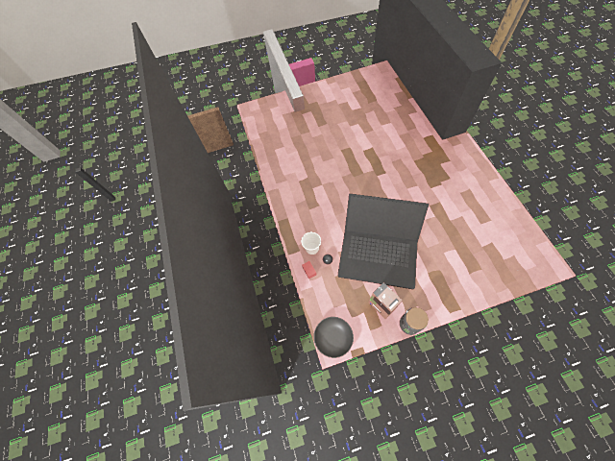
**Question:** How far away does the bowl near (333,337) sit from the point where this was shot? In metres, please.
**Answer:** Approximately 1.29 meters.

**Question:** How far is the point at (337,347) from me, looking through this camera? In metres, please.
**Answer:** Roughly 1.27 meters.

**Question:** What distance is the point at (369,274) from the camera at? In metres, please.
**Answer:** Around 1.39 meters.

**Question:** The cup near (311,242) from the point at (390,348), distance? In metres, please.
**Answer:** Straight line: 1.02 meters.

